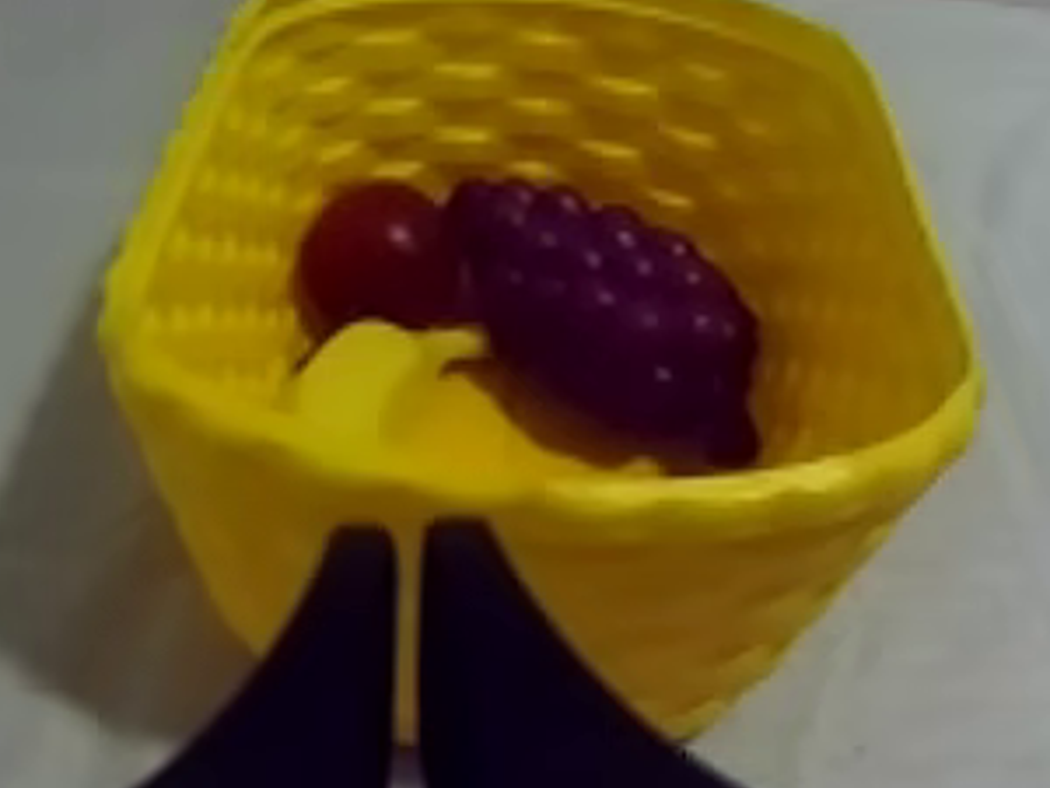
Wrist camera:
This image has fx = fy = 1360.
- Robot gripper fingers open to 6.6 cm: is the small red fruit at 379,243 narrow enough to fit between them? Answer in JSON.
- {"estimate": true}
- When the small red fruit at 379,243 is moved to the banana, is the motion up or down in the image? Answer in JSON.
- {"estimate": "down"}
